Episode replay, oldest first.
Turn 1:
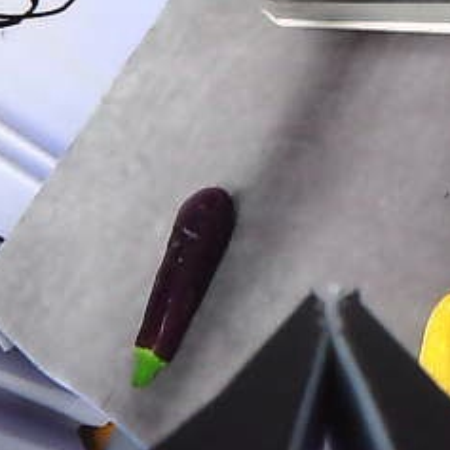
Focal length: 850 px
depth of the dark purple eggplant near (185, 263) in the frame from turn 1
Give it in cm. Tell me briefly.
Approximately 67.7 cm.

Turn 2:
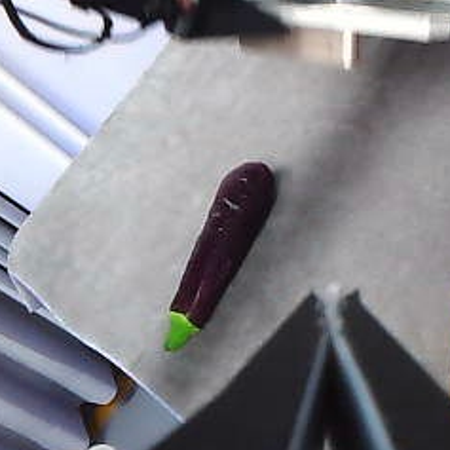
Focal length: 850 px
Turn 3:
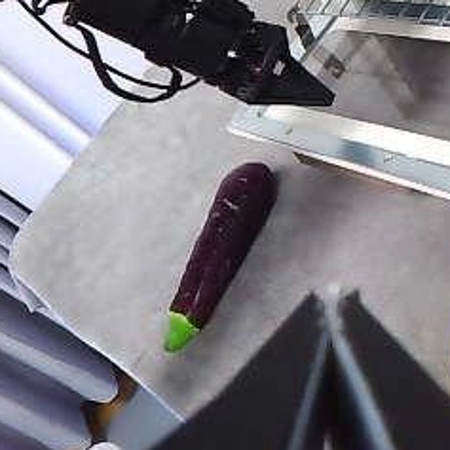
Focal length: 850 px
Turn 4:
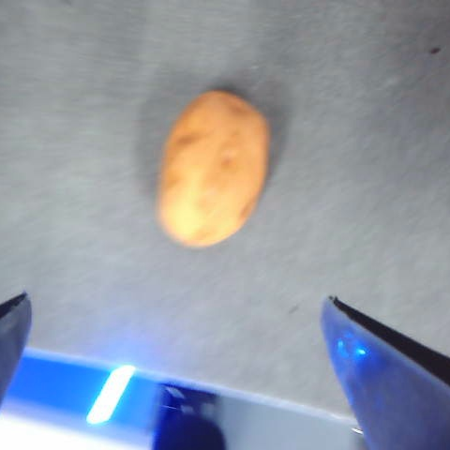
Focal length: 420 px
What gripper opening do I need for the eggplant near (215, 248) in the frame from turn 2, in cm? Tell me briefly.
Roughly 4.0 cm.

